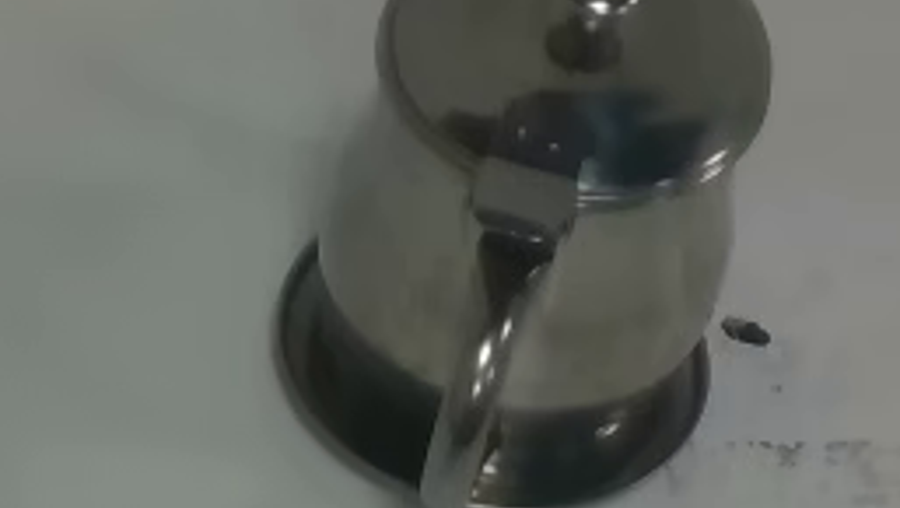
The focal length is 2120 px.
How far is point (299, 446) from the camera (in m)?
0.448
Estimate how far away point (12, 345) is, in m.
0.458
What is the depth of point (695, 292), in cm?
41.5
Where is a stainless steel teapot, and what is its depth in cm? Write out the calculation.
Position in the image: (499, 306)
Edges: (363, 126), (725, 206)
Apparent size = √((725 - 363)² + (206 - 126)²) = 371 px
True size ≈ 6.9 cm
Distance = focal length · true size / apparent size = 2120 · 6.9 / 371 = 39.4 cm
